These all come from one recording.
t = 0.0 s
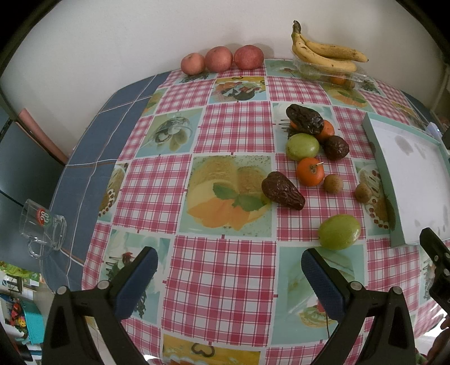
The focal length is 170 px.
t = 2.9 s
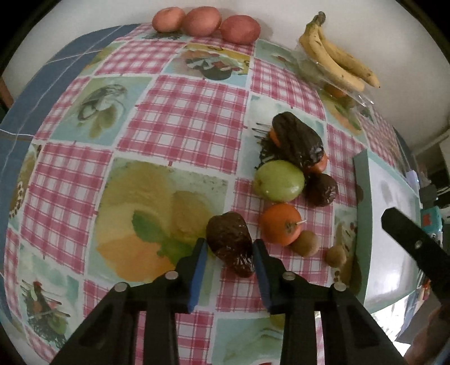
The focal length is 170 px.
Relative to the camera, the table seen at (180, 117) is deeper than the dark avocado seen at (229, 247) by 5.0 centimetres.
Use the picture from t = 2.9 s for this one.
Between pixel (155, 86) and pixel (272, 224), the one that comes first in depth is pixel (272, 224).
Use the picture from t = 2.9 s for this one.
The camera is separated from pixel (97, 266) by 10.8 centimetres.
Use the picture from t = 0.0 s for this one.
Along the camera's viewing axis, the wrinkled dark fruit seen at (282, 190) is 18.0 centimetres out.
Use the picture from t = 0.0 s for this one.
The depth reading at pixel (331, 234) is 14.9 centimetres.
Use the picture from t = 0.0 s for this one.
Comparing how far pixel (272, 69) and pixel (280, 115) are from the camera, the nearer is pixel (280, 115).
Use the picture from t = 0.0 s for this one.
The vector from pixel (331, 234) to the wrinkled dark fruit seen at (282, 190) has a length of 7.1 centimetres.
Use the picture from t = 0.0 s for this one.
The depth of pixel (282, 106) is 26.7 centimetres.
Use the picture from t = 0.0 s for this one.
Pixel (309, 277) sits 8.8 centimetres from the camera.
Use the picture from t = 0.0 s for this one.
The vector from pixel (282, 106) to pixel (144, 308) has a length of 37.4 centimetres.
